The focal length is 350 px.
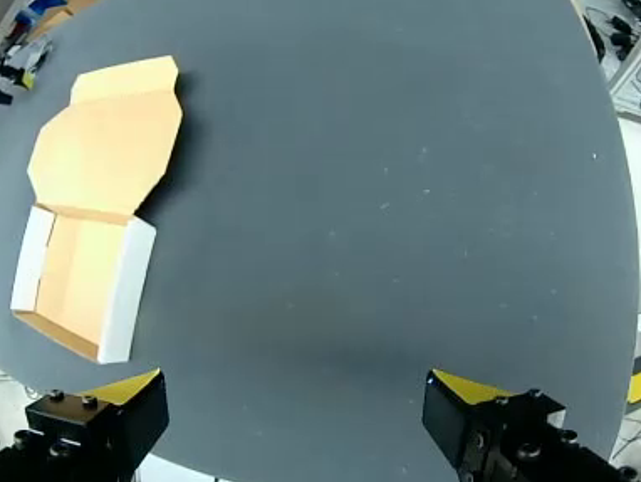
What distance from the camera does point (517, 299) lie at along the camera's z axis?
9.80 inches

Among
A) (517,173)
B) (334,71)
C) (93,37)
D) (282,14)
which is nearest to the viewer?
(517,173)

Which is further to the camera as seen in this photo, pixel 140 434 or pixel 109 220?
pixel 109 220

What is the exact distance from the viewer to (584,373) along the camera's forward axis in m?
0.222

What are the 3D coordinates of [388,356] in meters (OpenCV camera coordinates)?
(0.054, 0.089, 0.262)

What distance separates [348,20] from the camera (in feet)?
1.096

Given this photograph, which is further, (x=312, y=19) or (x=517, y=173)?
(x=312, y=19)

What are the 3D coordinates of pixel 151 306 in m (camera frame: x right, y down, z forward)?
(-0.164, 0.063, 0.313)

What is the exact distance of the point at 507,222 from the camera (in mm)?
262

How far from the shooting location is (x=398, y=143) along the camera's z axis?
0.294 m

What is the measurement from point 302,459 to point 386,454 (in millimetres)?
71

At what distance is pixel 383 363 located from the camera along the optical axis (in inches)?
10.30

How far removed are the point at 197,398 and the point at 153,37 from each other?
468 millimetres

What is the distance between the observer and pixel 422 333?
260 mm

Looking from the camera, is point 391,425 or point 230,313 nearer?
point 391,425

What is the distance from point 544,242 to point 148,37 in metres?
0.544

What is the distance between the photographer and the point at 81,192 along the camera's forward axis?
31.8 centimetres

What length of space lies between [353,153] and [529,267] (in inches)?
7.01

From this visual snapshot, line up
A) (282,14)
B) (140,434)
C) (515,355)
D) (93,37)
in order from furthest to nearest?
(93,37)
(282,14)
(515,355)
(140,434)

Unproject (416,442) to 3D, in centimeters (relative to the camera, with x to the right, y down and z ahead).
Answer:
(8.0, 16.0, 24.3)

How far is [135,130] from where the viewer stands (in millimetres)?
314

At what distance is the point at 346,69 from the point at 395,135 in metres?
0.089

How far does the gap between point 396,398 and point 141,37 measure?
1.818ft
